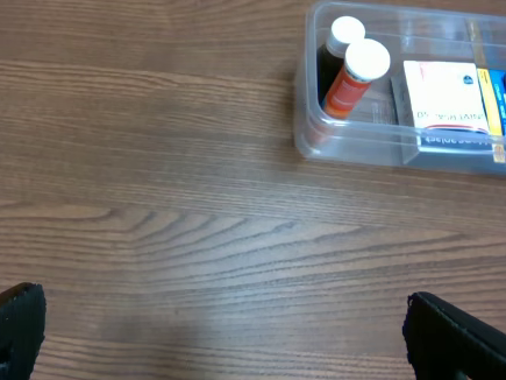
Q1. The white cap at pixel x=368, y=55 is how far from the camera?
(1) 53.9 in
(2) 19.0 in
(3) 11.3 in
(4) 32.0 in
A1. 3

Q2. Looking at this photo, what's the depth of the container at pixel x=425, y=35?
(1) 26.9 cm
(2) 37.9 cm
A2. 2

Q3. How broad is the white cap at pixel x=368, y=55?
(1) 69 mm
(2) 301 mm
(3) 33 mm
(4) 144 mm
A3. 3

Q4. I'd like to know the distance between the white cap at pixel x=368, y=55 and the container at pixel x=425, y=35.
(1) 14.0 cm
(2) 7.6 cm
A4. 1

